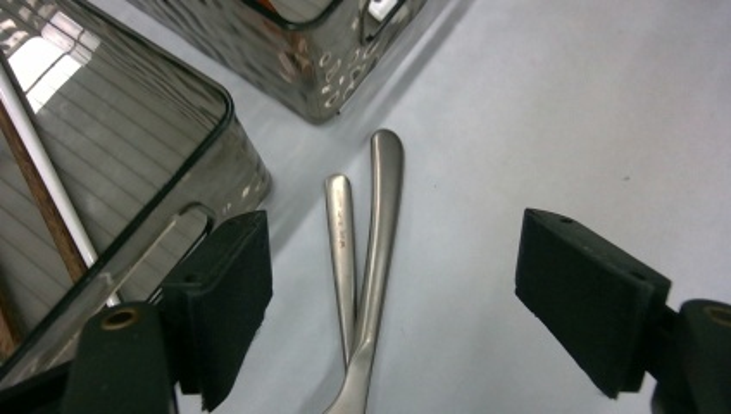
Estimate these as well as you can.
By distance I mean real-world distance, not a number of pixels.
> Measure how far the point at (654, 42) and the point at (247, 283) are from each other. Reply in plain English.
I get 266 millimetres.
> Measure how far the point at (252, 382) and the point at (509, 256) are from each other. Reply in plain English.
I get 137 millimetres.
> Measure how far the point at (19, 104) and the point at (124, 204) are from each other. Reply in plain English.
I get 82 millimetres.
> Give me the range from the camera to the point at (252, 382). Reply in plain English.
Maybe 170 millimetres.
